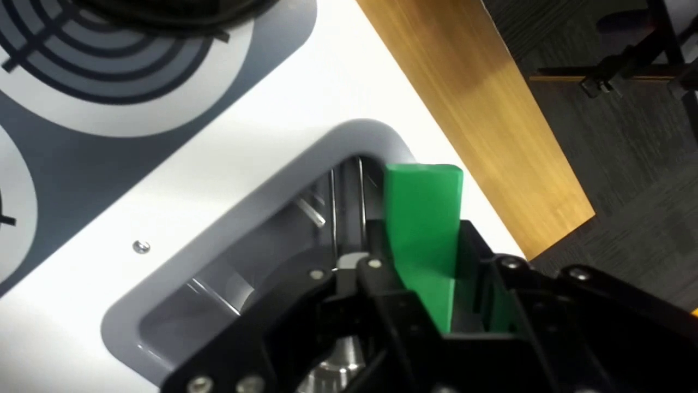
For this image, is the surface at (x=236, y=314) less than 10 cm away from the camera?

No

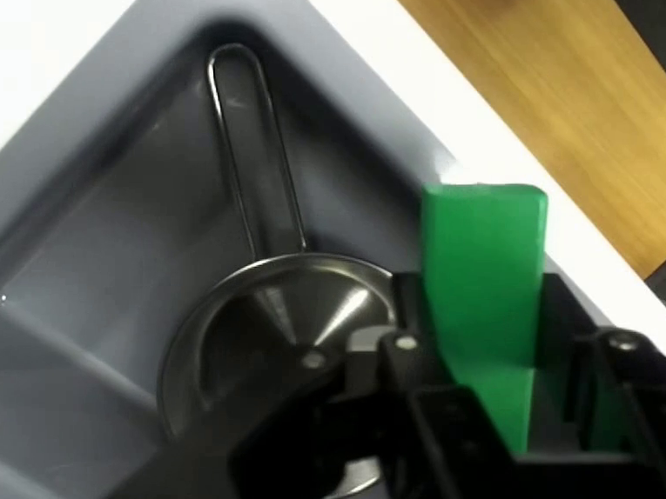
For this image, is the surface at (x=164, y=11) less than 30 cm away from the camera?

Yes

